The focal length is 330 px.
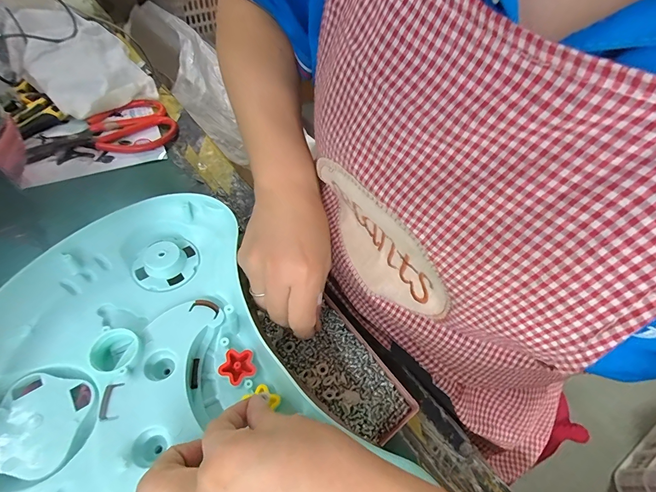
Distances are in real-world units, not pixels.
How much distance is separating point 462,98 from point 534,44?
0.031 meters

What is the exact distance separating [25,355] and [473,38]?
1.059 ft

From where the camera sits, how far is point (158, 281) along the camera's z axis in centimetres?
27.7

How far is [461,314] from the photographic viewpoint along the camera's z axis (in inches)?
7.27

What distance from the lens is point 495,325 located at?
0.558 ft

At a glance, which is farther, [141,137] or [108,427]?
[141,137]

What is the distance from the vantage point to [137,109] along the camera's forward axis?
46.8 cm

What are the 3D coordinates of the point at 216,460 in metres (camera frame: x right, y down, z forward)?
(-0.051, 0.099, 0.153)

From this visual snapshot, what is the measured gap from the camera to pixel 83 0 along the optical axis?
0.586m

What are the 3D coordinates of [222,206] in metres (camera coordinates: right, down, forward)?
(-0.092, -0.034, 0.291)

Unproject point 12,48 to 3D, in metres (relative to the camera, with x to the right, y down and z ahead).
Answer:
(-0.451, -0.282, 0.475)

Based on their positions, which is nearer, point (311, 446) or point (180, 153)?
point (311, 446)

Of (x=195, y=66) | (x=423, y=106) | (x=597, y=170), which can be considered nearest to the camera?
(x=597, y=170)

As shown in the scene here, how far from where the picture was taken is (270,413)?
199 mm

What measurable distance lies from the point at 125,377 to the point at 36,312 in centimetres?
8.3

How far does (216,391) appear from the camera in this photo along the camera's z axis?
0.247 metres

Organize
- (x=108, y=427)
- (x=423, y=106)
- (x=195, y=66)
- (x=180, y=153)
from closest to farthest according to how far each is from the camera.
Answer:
(x=423, y=106) < (x=108, y=427) < (x=180, y=153) < (x=195, y=66)

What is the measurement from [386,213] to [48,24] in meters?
0.641

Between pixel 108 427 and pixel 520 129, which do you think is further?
pixel 108 427

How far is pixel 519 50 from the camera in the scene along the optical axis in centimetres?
12.1

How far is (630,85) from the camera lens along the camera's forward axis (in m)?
0.107

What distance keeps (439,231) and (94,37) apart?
0.639 meters

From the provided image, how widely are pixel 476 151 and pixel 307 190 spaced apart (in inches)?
5.42
